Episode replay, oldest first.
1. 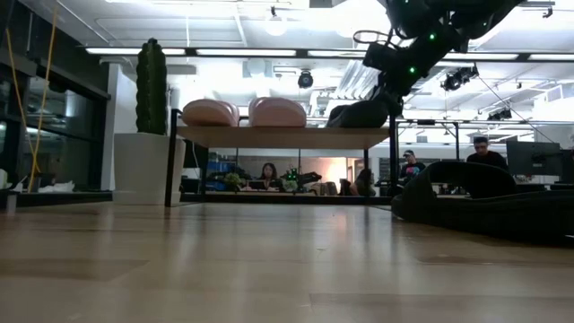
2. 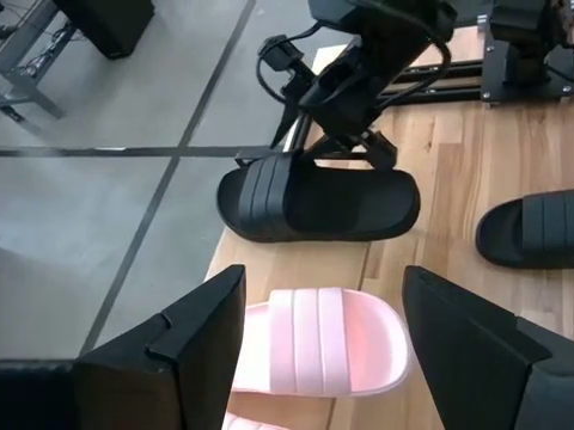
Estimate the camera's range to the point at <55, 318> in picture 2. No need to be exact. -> Approx. 7 ft
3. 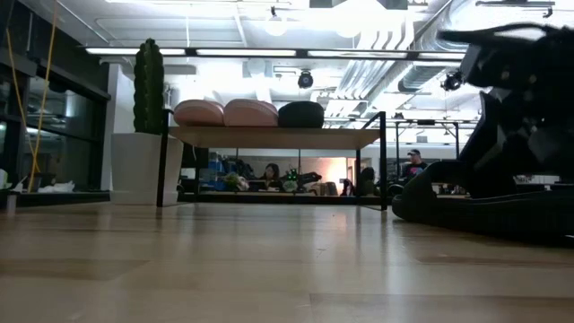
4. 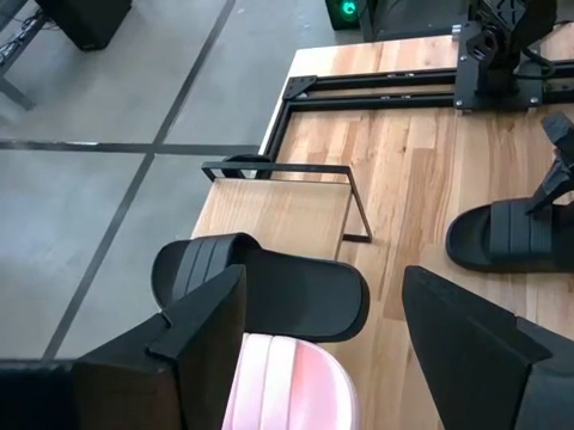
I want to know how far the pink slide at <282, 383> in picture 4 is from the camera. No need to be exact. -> Approx. 1 ft
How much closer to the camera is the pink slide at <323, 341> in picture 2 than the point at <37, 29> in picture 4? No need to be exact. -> 9 ft
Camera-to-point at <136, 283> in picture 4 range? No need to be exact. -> Approx. 6 ft
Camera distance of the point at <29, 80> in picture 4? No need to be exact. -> Approx. 11 ft
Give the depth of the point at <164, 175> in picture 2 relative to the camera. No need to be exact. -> Approx. 8 ft
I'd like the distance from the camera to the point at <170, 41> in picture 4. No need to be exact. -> Approx. 9 ft
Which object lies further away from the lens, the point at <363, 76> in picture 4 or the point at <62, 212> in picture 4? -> The point at <62, 212> in picture 4
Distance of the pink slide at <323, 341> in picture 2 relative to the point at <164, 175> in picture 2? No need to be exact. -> Approx. 7 ft
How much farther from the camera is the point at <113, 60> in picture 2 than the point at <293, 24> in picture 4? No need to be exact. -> 3 ft
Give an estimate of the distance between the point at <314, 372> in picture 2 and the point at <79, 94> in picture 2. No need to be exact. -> Approx. 12 ft
